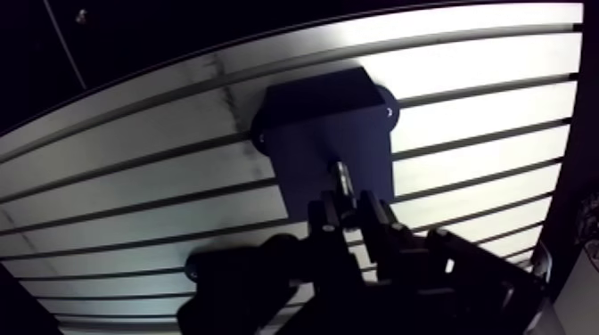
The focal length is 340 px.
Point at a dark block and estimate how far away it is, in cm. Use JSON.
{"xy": [307, 134], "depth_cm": 19.7}
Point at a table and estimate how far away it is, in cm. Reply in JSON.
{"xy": [481, 63], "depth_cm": 23.6}
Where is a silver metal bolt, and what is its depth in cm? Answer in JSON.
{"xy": [341, 176], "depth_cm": 19.1}
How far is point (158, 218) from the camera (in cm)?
33.0
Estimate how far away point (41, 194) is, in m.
0.31
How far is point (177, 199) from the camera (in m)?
0.32
